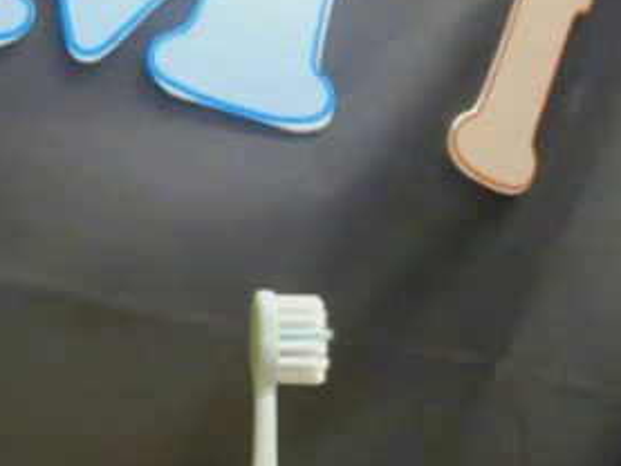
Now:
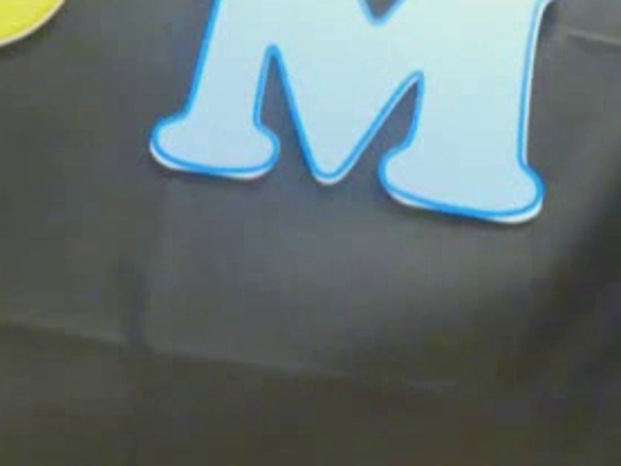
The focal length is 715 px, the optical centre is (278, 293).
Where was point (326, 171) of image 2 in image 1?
[85, 47]
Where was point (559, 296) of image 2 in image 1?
[341, 223]
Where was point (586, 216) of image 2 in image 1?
[380, 136]
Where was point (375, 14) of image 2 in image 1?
out of view
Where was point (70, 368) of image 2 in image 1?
out of view
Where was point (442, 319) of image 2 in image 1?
[203, 247]
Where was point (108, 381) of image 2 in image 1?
out of view
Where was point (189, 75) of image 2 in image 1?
out of view
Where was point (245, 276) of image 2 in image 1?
out of view
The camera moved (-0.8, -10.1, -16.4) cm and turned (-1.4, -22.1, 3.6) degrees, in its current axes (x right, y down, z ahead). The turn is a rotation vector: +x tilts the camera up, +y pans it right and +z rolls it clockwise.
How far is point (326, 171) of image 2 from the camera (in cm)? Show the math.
In image 1: (85, 47)
Lens distortion: too large to triangulate
Estimated depth ≈ 75.1 cm
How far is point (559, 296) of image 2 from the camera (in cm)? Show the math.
In image 1: (341, 223)
Lens distortion: too large to triangulate
Estimated depth ≈ 79.2 cm
